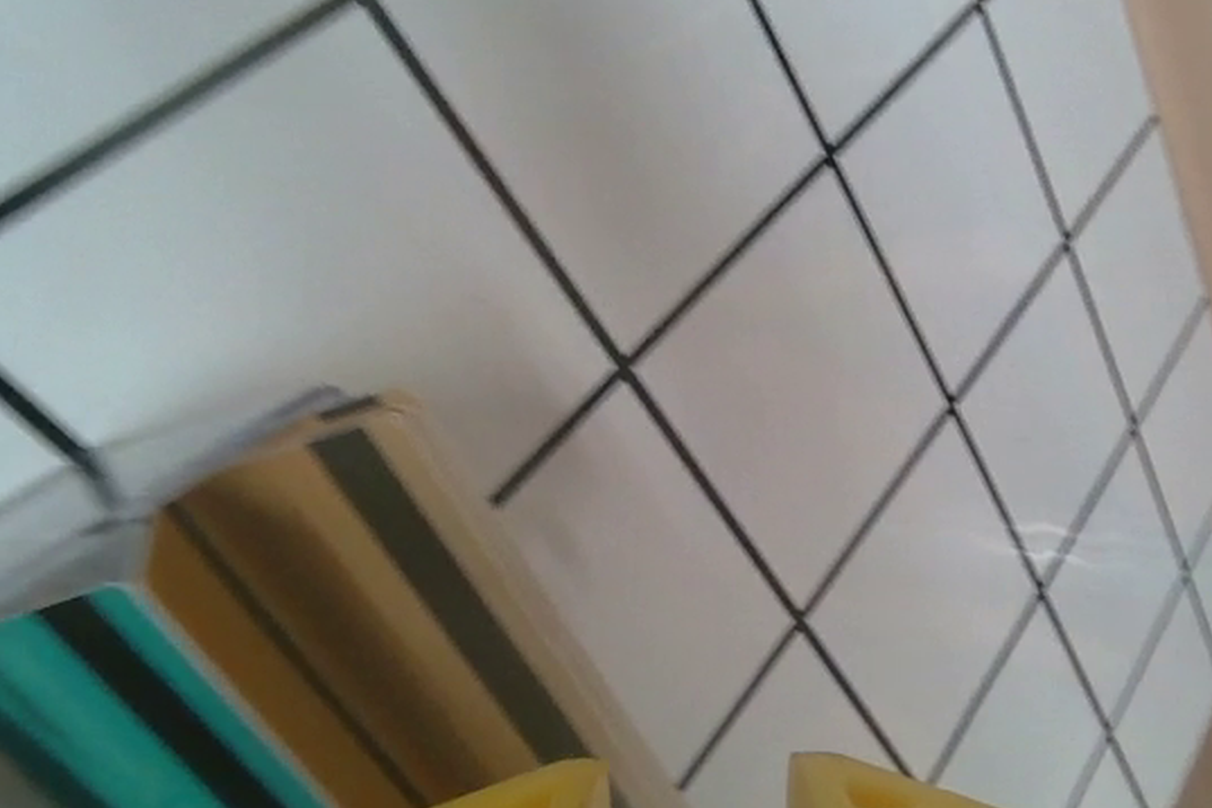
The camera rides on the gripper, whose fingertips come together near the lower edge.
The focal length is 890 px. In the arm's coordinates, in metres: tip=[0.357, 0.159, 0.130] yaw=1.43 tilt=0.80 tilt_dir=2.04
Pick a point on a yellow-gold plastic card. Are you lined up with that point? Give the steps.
Yellow-gold plastic card: pixel (389, 601)
Where the gripper would land if lowered straight down: (472, 696)
Offset right in the image ≈ -0.010 m
Offset up in the image ≈ 0.016 m
Image right, in the arm's axes = (cos(yaw), sin(yaw)) = (cos(1.43), sin(1.43)) = (0.140, 0.990)
Image up, in the arm's axes = (-sin(yaw), cos(yaw)) = (-0.990, 0.140)
Move = offset right × image right + offset up × image up = -0.010 × (0.140, 0.990) + 0.016 × (-0.990, 0.140) = (-0.017, -0.008) m
Goal = tip + move = (0.357, 0.159) + (-0.017, -0.008) = (0.340, 0.151) m
Distance to move = √((-0.017)² + (-0.008)²) = 0.019 m
Lined up (within 0.02 m)? 0.019 < 0.02, so yes
